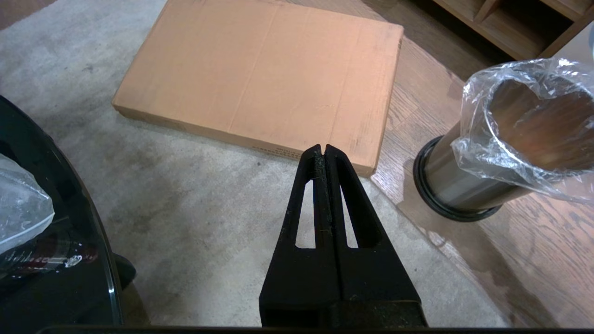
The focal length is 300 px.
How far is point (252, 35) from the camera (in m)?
0.863
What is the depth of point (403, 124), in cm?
84.3
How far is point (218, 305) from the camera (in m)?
0.681
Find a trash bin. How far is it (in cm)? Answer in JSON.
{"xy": [525, 165], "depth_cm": 44.5}
